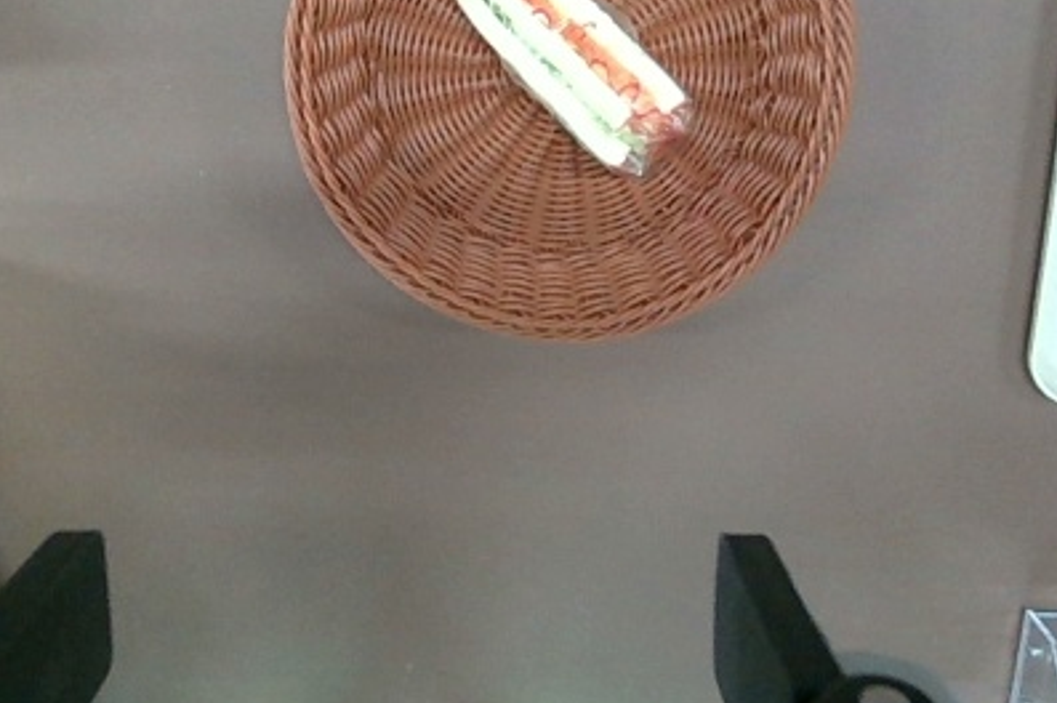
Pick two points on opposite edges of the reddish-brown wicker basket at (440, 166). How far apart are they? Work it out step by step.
Actual size ≈ 29.1 cm
Edge pixels: (286, 55), (853, 55)
Apparent size = 853 − 286 = 567 px
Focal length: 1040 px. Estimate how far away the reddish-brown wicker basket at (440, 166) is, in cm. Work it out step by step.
Depth = focal length × actual size ÷ apparent size = 1040 × 29.1 ÷ 567 = 53.4 cm
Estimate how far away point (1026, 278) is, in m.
0.61
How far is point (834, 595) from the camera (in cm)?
66.6
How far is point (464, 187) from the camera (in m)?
0.59
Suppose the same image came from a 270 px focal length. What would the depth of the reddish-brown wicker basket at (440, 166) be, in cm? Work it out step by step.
Depth = focal length × actual size ÷ apparent size = 270 × 29.1 ÷ 567 = 13.9 cm
